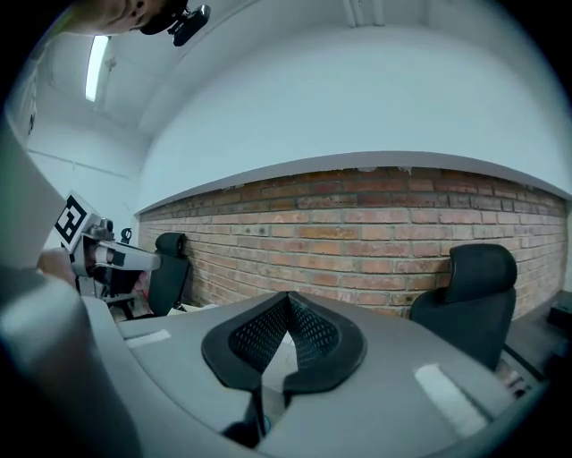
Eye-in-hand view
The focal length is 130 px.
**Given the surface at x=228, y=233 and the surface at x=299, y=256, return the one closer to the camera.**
surface at x=299, y=256

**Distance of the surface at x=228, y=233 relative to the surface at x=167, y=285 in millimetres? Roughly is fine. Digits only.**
656

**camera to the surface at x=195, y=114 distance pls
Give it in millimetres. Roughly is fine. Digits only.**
862

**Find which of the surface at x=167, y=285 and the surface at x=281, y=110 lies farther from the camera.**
surface at x=167, y=285

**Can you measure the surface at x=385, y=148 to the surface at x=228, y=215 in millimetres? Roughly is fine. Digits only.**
746

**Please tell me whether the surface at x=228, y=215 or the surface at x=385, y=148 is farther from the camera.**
surface at x=228, y=215

